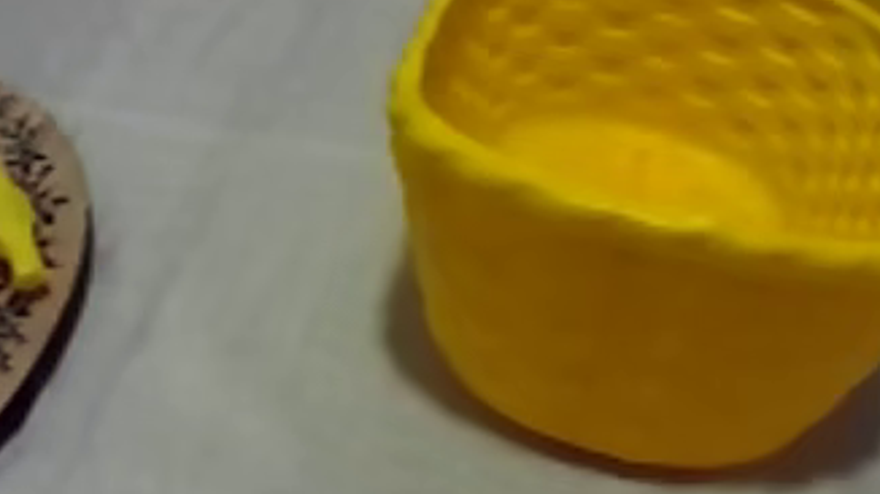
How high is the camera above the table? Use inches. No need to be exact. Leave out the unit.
10
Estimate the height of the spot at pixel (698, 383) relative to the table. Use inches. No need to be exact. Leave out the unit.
2
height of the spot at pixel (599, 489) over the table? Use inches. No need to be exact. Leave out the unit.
0
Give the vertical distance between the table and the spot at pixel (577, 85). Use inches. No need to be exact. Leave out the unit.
1
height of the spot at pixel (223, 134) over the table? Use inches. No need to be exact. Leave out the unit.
0
